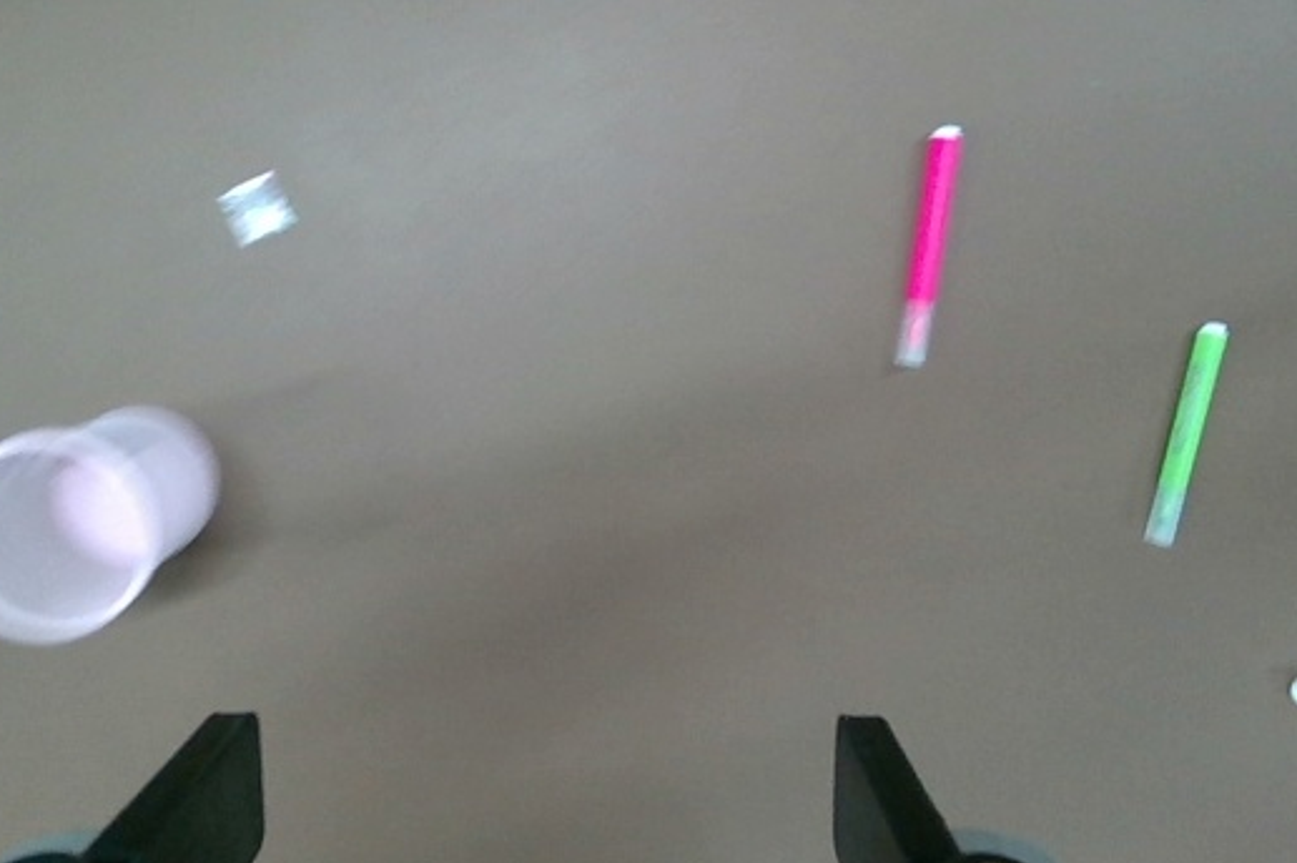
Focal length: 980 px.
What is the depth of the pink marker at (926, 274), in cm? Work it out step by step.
Actual size ≈ 13.5 cm
Opposite edges: (912, 368), (949, 125)
Apparent size = √((949 - 912)² + (368 - 125)²) = 246 px
Depth = focal length × actual size / apparent size = 980 × 13.5 / 246 = 53.8 cm
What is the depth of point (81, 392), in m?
0.508
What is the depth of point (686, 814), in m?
0.565
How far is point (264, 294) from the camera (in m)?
0.511
